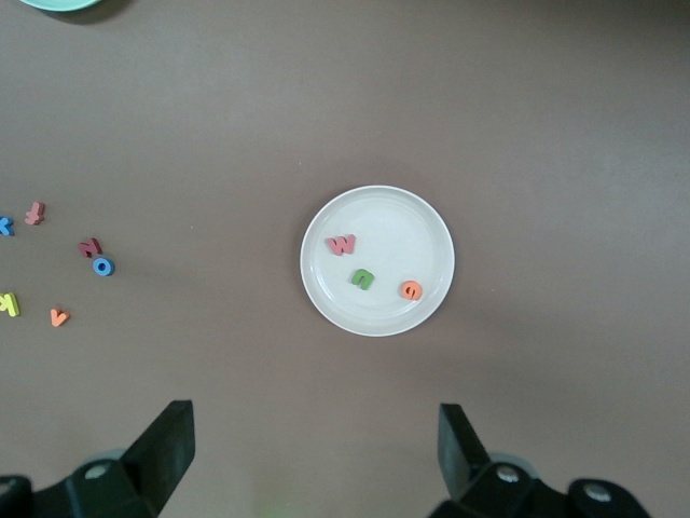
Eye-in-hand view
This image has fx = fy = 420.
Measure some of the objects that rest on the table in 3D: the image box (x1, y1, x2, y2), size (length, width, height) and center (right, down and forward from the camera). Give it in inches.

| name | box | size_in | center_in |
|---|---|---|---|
| white plate | [300, 186, 455, 337] | [7.6, 7.6, 0.7] | [1.6, 0.2, 21.7] |

